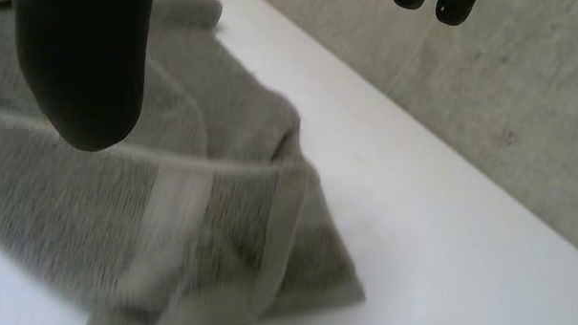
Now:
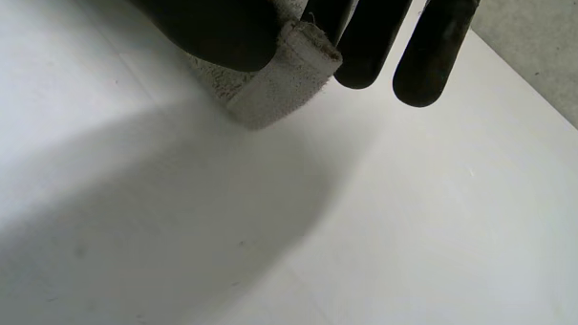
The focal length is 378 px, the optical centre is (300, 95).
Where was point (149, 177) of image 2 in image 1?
out of view
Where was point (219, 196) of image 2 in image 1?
out of view
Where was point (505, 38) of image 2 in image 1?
[557, 212]
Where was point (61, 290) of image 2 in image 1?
out of view
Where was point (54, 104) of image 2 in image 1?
out of view
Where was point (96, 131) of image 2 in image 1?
out of view
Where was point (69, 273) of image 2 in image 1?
out of view
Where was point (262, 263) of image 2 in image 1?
out of view
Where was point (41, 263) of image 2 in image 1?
out of view
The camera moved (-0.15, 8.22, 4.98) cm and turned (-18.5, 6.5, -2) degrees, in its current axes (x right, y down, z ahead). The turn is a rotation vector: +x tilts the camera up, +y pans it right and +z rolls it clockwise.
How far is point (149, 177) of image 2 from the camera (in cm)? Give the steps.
In image 1: out of view, so can't triangulate
Depth by eye ≈ 15.0 cm
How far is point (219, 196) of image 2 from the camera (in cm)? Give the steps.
In image 1: out of view, so can't triangulate
Depth by eye ≈ 16.2 cm
